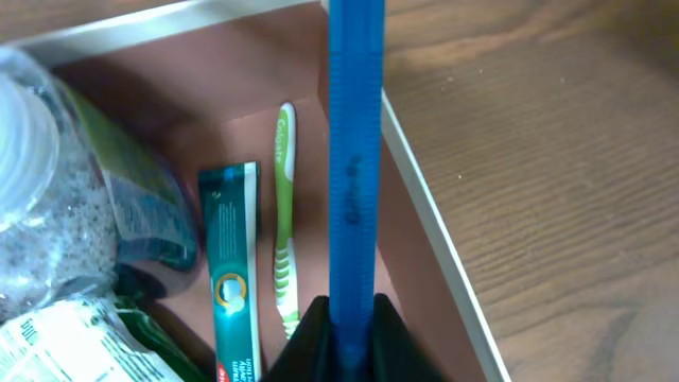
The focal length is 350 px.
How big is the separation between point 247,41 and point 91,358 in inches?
5.73

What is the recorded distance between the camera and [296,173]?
0.198 metres

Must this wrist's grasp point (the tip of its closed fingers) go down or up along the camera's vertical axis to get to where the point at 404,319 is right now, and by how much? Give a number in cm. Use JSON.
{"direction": "down", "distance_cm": 3.6}

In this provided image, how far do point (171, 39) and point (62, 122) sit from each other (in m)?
0.053

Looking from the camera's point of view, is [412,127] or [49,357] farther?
[412,127]

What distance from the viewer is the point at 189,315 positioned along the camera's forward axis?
0.176m

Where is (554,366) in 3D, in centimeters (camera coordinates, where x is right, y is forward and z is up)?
(11.9, 19.1, -9.8)

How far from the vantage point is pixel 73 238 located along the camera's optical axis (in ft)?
0.287

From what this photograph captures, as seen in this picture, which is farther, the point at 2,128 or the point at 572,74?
the point at 572,74

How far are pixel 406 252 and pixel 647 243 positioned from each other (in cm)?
17.5

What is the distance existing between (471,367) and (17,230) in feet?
0.451

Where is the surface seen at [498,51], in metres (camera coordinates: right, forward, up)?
(0.106, 0.233, 0.096)

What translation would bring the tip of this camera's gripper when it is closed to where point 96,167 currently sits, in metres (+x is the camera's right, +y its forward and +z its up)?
(-0.069, 0.001, 0.041)

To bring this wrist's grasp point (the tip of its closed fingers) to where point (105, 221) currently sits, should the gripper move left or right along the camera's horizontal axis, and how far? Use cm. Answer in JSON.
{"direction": "left", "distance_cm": 6.5}

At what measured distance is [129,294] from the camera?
0.526 feet

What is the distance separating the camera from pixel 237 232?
0.176 meters

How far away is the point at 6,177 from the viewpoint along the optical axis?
72 mm

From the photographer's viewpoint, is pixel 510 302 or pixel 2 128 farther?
pixel 510 302

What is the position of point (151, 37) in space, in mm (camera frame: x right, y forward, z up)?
(-68, 122, 55)

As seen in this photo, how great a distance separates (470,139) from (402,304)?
0.360 feet

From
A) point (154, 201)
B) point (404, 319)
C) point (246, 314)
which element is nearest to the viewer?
point (154, 201)

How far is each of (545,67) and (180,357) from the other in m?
0.280

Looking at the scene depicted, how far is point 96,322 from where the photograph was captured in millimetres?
144

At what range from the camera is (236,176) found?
0.623 ft

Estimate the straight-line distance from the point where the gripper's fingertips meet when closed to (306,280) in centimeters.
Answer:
9.3

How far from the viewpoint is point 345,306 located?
0.071m

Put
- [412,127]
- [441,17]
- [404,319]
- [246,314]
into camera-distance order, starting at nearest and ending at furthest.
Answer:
[246,314]
[404,319]
[412,127]
[441,17]
